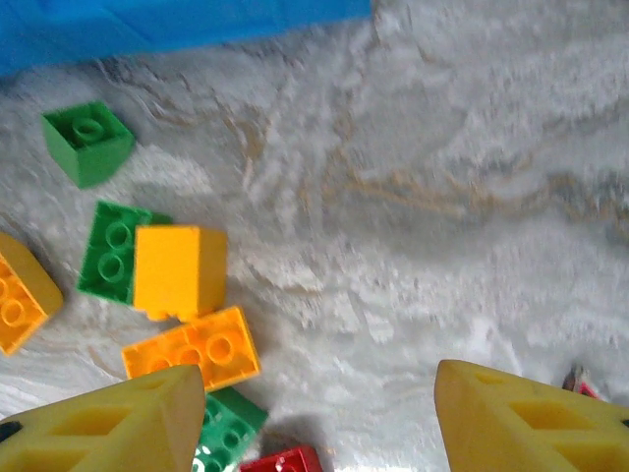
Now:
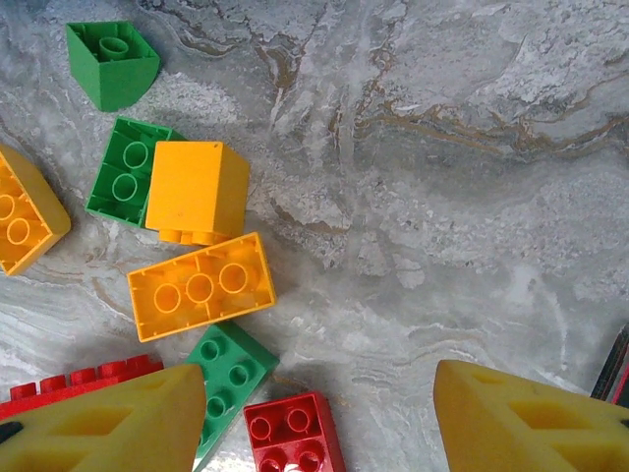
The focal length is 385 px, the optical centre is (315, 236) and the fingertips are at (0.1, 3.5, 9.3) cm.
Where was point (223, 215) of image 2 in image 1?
[205, 292]
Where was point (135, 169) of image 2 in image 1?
[118, 248]
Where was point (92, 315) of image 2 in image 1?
[91, 381]
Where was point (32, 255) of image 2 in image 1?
[28, 335]
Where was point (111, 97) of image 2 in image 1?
[89, 176]
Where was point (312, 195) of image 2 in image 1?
[286, 260]
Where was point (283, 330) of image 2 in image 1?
[270, 387]
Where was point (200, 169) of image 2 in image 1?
[180, 254]
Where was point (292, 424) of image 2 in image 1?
out of view
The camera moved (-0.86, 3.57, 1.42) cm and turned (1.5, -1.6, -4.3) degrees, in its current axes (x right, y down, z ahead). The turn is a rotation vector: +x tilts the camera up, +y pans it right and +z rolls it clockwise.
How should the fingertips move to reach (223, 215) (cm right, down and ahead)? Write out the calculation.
Match in image 1: (205, 292)
Lens distortion: small
Without the rotation = (205, 292) rotated by (-1.5, 1.6, 4.3) degrees = (212, 294)
Shift in y = 294 − 215 = 79 px
Pixels from centre = 294 − 236 = 58 px
Depth = (focal length × move down − pixels from centre × move ahead) ÷ shift = (385 × 3.57 − 58 × 1.42) ÷ 79 = (1374.45 − 82.36) ÷ 79 = 1292.09 ÷ 79 = 16.4 cm
Right of the camera = (x − centre x) × depth ÷ focal length = (223 − 315) × 16.4 ÷ 385 = -3.9 cm
Down from the camera = (y − centre y) × depth ÷ focal length = (215 − 236) × 16.4 ÷ 385 = -0.9 cm
Offset = (right, down, depth) − fingertips = (-3.9, -0.9, 16.4) − (0.1, 3.5, 9.3) = (-4.0, -4.4, 7.1) cm
Would the fingertips close on that exact spot? no
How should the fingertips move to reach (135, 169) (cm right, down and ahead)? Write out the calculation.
Match in image 1: (118, 248)
Lens distortion: small
Without the rotation = (118, 248) rotated by (-1.5, 1.6, 4.3) degrees = (131, 244)
Shift in y = 244 − 169 = 75 px
Pixels from centre = 244 − 236 = 8 px
Depth = (focal length × move down − pixels from centre × move ahead) ÷ shift = (385 × 3.57 − 8 × 1.42) ÷ 75 = (1374.45 − 11.36) ÷ 75 = 1363.09 ÷ 75 = 18.2 cm
Right of the camera = (x − centre x) × depth ÷ focal length = (135 − 315) × 18.2 ÷ 385 = -8.5 cm
Down from the camera = (y − centre y) × depth ÷ focal length = (169 − 236) × 18.2 ÷ 385 = -3.2 cm
Offset = (right, down, depth) − fingertips = (-8.5, -3.2, 18.2) − (0.1, 3.5, 9.3) = (-8.6, -6.7, 8.9) cm
Would the fingertips close on that exact spot? no
